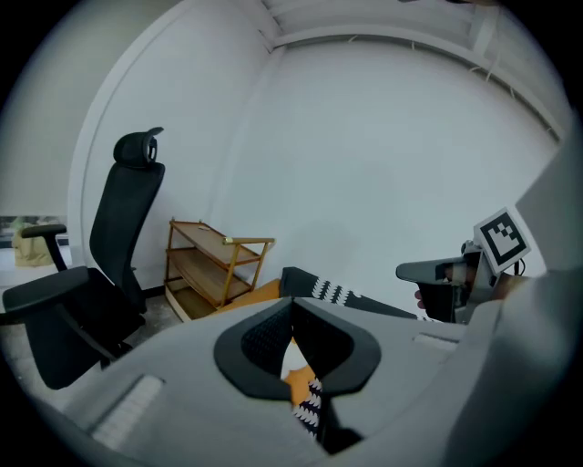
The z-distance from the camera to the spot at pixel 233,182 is one hundred centimetres.
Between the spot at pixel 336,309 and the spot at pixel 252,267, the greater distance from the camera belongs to the spot at pixel 252,267.
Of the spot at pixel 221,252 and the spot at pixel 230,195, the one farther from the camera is the spot at pixel 230,195.
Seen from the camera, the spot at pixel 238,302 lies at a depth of fifty-two centimetres.
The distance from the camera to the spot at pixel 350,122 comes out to sixty-eight centimetres.
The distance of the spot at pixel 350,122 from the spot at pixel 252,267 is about one hundred fifteen centimetres.
